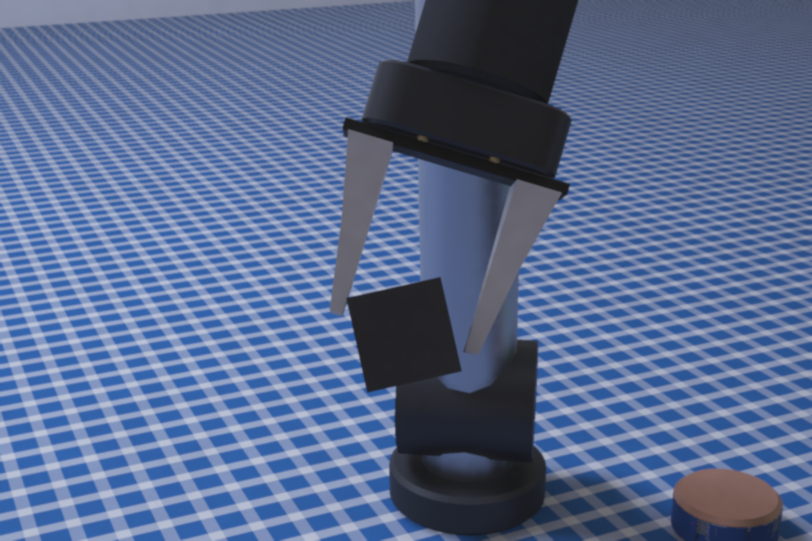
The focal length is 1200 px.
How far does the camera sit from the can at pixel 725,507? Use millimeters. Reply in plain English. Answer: Close to 934 millimeters.
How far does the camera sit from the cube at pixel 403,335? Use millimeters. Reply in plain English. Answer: Close to 533 millimeters.
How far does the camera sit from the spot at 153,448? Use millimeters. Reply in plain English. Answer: Close to 1095 millimeters.
